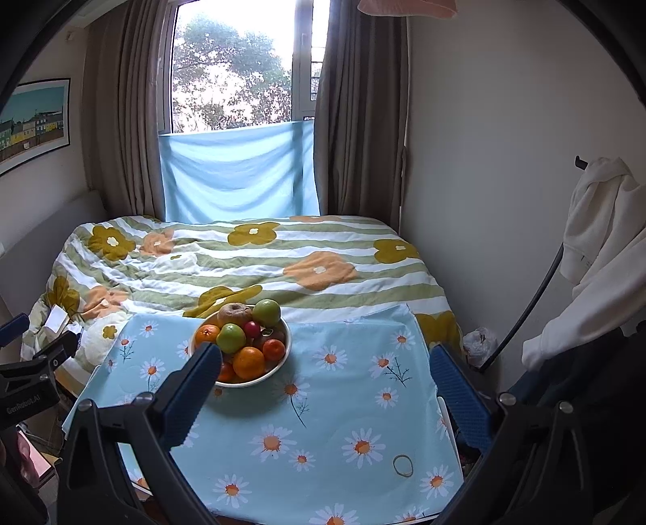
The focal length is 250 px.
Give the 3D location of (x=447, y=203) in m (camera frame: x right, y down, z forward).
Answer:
(0.580, -0.339, 1.031)

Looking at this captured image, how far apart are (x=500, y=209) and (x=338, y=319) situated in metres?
0.70

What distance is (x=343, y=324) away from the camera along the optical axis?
20.70 inches

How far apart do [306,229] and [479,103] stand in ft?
3.40

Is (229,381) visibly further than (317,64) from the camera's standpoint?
No

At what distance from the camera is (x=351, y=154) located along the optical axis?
1.38 meters

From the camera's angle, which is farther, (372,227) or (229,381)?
(372,227)

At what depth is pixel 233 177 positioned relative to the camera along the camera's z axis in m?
1.51

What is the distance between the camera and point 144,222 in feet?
4.29

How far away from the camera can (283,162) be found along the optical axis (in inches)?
59.79

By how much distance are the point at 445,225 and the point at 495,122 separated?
1.848 feet

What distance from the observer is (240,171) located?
4.915 feet

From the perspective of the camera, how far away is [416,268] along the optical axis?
0.96m

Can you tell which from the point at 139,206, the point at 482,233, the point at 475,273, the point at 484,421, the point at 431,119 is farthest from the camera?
the point at 139,206

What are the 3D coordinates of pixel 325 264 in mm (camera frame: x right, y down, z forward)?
(8, -46, 1032)

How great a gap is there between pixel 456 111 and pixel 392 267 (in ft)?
2.59

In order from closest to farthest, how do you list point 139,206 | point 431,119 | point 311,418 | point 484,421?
point 484,421, point 311,418, point 431,119, point 139,206

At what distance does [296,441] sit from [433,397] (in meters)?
0.23

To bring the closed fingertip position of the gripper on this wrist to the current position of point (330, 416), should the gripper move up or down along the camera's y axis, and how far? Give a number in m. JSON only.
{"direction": "down", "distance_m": 0.187}

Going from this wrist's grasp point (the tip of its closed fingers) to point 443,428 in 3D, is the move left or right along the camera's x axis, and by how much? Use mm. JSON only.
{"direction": "right", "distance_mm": 177}

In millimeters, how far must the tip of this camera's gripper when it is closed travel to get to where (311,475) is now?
279

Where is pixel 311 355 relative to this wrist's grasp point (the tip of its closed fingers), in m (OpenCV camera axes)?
(-0.024, 0.114, 0.325)

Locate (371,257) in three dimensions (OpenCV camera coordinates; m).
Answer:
(0.215, -0.085, 1.107)

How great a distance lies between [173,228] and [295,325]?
117.1 centimetres

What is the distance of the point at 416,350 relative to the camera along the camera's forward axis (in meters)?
0.46

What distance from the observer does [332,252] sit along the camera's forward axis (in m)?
1.12

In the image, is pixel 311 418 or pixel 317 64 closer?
pixel 311 418
